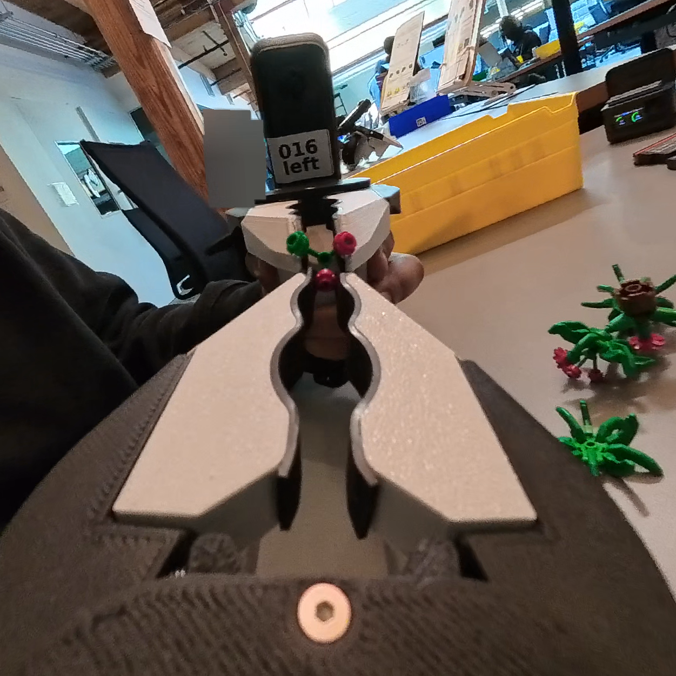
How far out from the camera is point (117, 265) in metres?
4.42

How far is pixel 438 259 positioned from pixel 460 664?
0.47 meters

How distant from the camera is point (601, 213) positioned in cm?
41.3

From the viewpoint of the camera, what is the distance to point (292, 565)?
8.31 inches

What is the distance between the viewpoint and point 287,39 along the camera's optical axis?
0.742 feet

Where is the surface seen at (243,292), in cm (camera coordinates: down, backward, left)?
(-3.9, -35.6, 7.9)

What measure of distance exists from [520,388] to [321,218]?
148 millimetres

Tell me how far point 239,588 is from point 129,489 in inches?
1.02

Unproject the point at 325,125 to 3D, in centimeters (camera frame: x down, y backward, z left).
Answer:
(-13.0, -25.7, 0.8)

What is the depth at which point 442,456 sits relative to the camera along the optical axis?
75 mm

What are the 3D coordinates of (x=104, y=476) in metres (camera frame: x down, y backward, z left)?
(0.022, -0.070, 0.037)

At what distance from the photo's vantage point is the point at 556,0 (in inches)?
52.84

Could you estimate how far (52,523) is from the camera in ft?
0.21

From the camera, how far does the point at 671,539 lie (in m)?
0.16

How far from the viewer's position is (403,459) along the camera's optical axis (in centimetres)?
7.4
